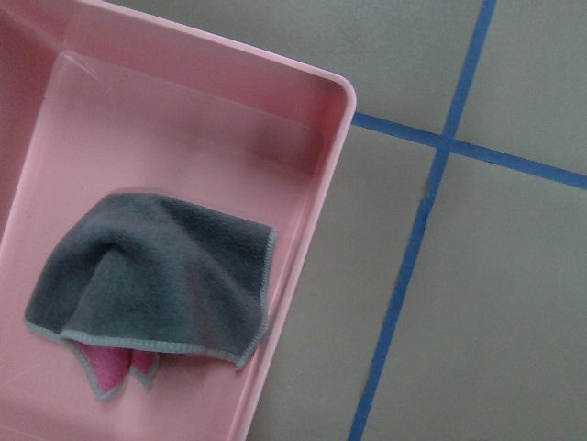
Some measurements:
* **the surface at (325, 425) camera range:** 333 millimetres
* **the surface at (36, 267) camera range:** 337 millimetres
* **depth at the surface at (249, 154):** 329 millimetres
